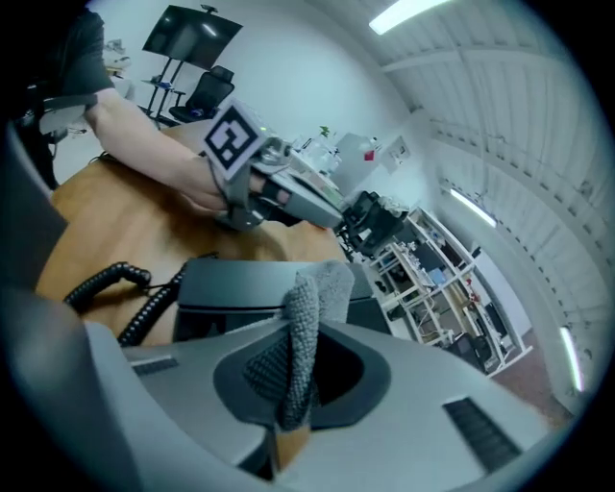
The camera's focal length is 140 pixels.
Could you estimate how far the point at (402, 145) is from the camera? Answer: approximately 204 cm
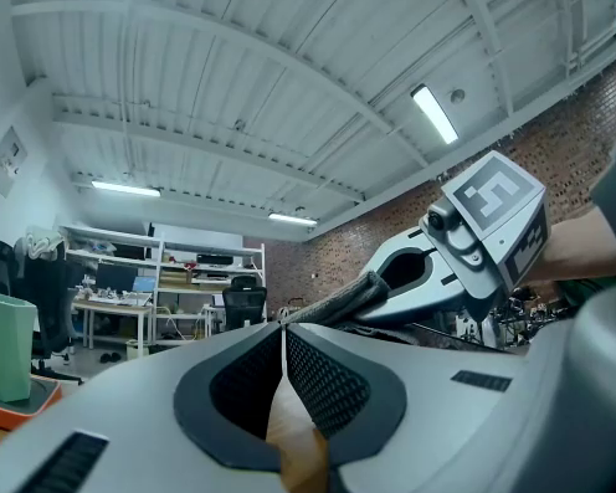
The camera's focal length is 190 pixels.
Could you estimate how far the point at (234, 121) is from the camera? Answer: approximately 194 cm
